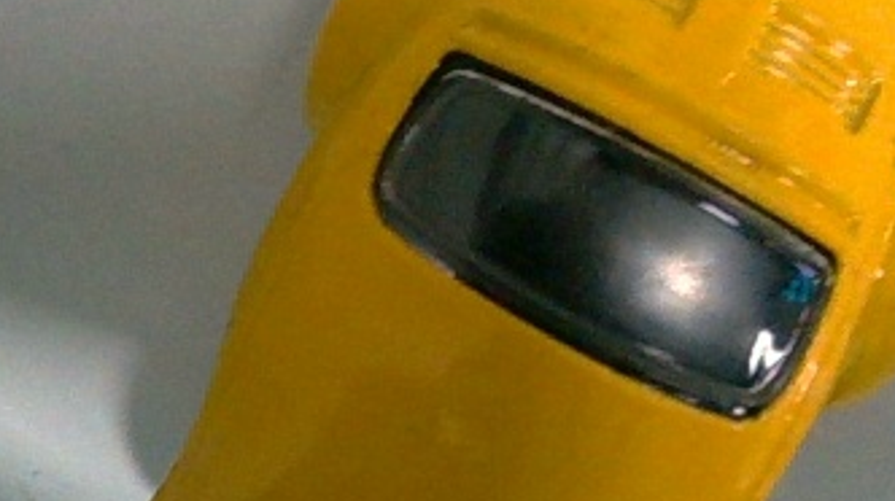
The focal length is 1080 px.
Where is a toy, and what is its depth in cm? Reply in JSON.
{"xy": [675, 98], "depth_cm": 6.2}
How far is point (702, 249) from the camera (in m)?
0.062
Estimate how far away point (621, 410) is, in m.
0.064
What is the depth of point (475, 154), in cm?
6.5
